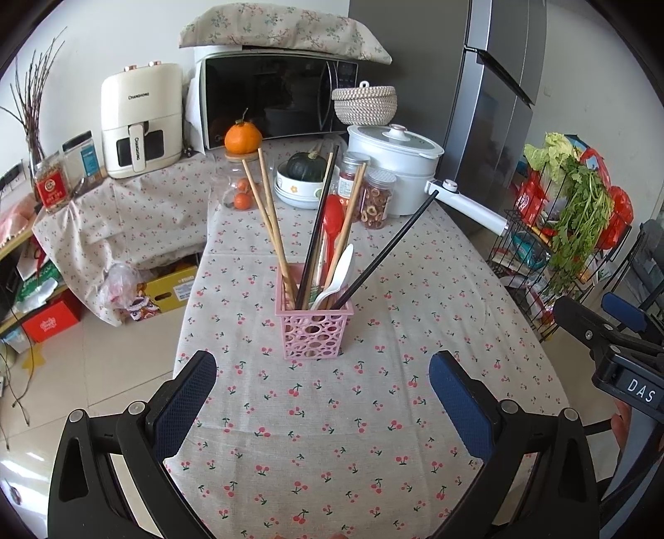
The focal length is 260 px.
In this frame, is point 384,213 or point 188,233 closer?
point 384,213

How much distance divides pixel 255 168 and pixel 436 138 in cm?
56.8

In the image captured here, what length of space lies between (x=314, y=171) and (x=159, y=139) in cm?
41.0

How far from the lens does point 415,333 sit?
35.6 centimetres

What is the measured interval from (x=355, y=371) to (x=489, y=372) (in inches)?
8.16

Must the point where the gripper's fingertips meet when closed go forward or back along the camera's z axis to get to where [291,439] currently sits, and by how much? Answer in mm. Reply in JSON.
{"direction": "forward", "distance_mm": 106}

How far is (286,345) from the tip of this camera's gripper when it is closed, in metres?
0.17

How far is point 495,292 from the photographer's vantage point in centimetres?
43.1

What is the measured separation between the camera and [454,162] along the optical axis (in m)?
0.66

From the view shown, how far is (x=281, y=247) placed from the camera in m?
0.27

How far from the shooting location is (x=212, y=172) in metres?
0.60

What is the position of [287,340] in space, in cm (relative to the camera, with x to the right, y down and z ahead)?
(-4.2, 6.9, 28.1)

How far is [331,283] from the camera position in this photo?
0.27 metres

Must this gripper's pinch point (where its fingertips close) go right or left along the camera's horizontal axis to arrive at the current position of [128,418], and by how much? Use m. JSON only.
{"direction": "left", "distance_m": 0.063}

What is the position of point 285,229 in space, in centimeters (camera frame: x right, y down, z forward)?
(-7.9, -10.2, 50.8)

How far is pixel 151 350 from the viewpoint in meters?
0.59

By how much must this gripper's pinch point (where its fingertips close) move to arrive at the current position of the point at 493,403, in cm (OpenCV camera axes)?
(5.8, 0.8, -6.5)

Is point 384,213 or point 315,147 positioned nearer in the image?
point 384,213

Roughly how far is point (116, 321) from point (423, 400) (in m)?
0.81

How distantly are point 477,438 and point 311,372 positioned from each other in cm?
25.8

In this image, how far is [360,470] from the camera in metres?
0.21

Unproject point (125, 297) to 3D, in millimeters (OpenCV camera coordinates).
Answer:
(-504, 45, 499)

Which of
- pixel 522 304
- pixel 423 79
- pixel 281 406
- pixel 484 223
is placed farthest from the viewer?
pixel 423 79

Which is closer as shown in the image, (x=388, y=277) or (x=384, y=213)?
(x=388, y=277)

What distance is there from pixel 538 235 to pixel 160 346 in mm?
1043

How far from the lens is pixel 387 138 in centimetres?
49.6

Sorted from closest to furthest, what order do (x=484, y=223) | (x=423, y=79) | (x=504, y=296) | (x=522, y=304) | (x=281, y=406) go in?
(x=281, y=406) → (x=504, y=296) → (x=484, y=223) → (x=522, y=304) → (x=423, y=79)
